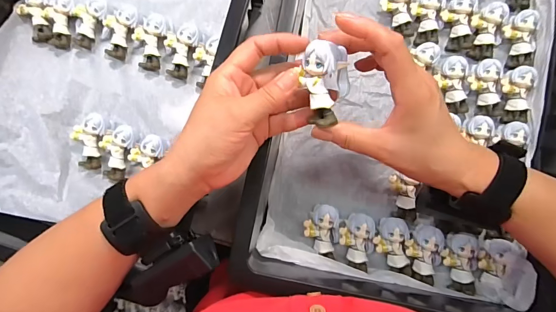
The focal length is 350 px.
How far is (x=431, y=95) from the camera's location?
0.246 metres

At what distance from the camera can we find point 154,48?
16.27 inches

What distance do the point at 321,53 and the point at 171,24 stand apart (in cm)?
24.8

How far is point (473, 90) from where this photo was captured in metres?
0.394

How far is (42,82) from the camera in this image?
421mm

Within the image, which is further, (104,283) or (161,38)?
(161,38)

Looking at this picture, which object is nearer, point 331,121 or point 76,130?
point 331,121

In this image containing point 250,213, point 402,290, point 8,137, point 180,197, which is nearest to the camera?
point 180,197

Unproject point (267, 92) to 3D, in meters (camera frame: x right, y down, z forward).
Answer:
(-0.008, -0.046, 0.257)

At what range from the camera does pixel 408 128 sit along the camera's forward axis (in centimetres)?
25.3

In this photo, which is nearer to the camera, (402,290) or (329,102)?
(329,102)

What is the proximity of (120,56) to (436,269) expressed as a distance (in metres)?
0.439

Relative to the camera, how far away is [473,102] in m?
0.406

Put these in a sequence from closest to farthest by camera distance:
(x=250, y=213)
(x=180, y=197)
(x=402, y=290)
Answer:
(x=180, y=197) → (x=250, y=213) → (x=402, y=290)

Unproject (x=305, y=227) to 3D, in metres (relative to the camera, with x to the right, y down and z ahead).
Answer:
(0.030, 0.078, 0.382)

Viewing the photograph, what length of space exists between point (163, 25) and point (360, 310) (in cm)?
36.0

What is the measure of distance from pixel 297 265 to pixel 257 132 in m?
0.160

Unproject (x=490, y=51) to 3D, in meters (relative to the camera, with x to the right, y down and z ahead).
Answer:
(0.240, -0.118, 0.399)

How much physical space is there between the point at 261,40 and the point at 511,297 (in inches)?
13.84

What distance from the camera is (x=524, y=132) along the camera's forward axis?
0.377 metres

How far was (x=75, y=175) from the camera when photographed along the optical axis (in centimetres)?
42.2

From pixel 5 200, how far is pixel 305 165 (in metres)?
0.342

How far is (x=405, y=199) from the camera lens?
38.4 centimetres
